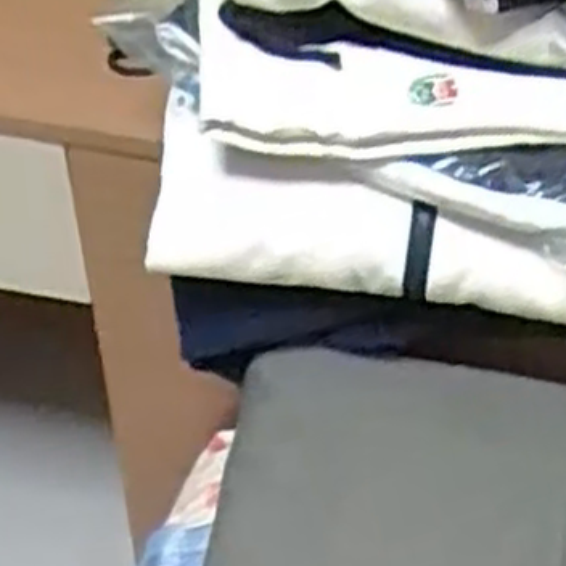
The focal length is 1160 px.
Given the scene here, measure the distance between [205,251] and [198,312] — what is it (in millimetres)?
65

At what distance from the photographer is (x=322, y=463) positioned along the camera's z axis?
74.5 cm

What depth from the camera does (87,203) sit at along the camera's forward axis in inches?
34.88

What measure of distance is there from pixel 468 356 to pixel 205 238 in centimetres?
21.0

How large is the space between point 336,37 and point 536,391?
27.1 centimetres

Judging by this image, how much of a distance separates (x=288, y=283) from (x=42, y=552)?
0.935 m

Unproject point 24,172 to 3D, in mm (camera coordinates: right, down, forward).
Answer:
(-188, -79, 872)

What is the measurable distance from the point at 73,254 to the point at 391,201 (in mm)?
317

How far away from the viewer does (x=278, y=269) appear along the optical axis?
730mm

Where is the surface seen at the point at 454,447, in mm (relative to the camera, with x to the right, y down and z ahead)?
(113, 109, 755)

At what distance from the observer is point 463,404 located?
77.1cm

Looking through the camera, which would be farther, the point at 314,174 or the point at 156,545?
the point at 156,545

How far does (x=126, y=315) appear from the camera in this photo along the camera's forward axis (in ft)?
3.087

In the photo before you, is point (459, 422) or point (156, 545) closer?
point (459, 422)

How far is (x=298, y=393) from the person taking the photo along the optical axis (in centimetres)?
77.7

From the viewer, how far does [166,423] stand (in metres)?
1.008

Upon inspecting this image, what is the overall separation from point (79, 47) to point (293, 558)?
0.421m

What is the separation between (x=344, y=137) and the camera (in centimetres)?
68.5

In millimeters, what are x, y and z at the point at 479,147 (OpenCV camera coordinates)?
(116, -79, 680)

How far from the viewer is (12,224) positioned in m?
0.918
